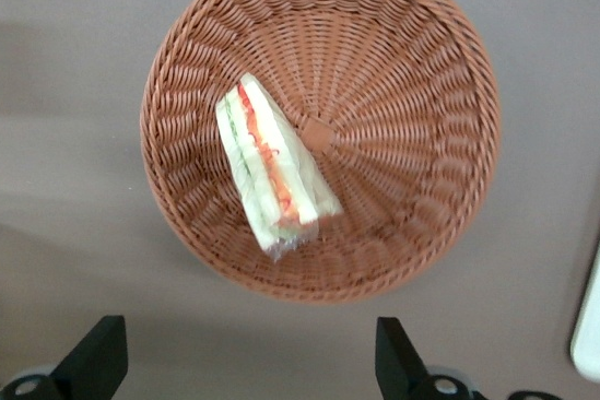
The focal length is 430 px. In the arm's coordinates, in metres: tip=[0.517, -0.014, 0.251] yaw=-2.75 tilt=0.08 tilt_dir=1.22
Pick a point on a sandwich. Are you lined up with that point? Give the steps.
Sandwich: at (273, 176)
Spot straight below the gripper: (277, 221)
Offset right in the picture ≈ -0.003 m
Offset up in the picture ≈ 0.027 m
Picture right, in the arm's axes = (cos(yaw), sin(yaw)) = (cos(-2.75), sin(-2.75)) = (-0.924, -0.382)
Picture up, in the arm's axes = (-sin(yaw), cos(yaw)) = (0.382, -0.924)
Move = offset right · picture right + offset up · picture up = -0.003 · (-0.924, -0.382) + 0.027 · (0.382, -0.924) = (0.013, -0.024) m
New position = tip + move = (0.517, -0.014) + (0.013, -0.024) = (0.530, -0.038) m
Distance to move = √(0.013² + (-0.024)²) = 0.027 m
Lined up (within 0.02 m)? 0.027 ≥ 0.02, so no
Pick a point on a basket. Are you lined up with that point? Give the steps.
Basket: at (425, 50)
Spot straight below the gripper: (277, 221)
Offset right in the picture ≈ 0.121 m
Offset up in the picture ≈ 0.119 m
Picture right, in the arm's axes = (cos(yaw), sin(yaw)) = (cos(-2.75), sin(-2.75)) = (-0.924, -0.382)
Picture up, in the arm's axes = (-sin(yaw), cos(yaw)) = (0.382, -0.924)
Move = offset right · picture right + offset up · picture up = 0.121 · (-0.924, -0.382) + 0.119 · (0.382, -0.924) = (-0.066, -0.156) m
New position = tip + move = (0.517, -0.014) + (-0.066, -0.156) = (0.451, -0.170) m
Distance to move = √((-0.066)² + (-0.156)²) = 0.169 m
Lined up (within 0.02 m)? 0.169 ≥ 0.02, so no
